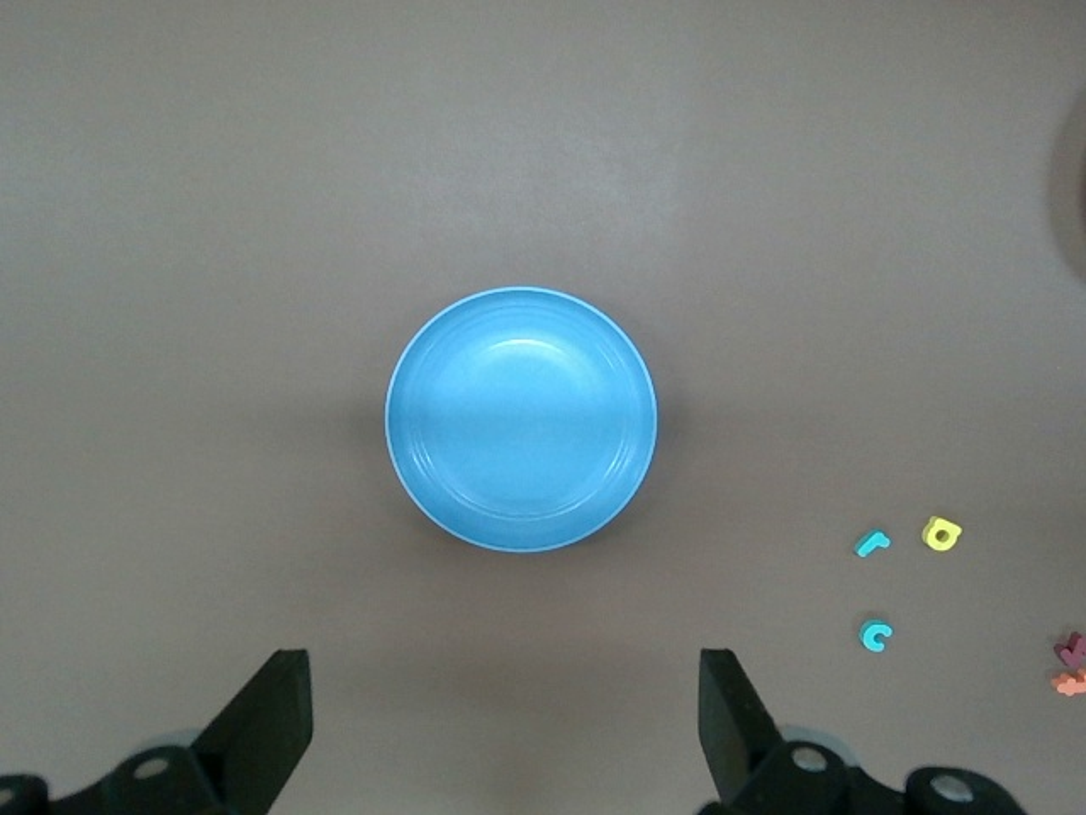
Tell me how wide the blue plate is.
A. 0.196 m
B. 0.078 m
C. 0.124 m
A.
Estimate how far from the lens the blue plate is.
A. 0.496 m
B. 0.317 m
A.
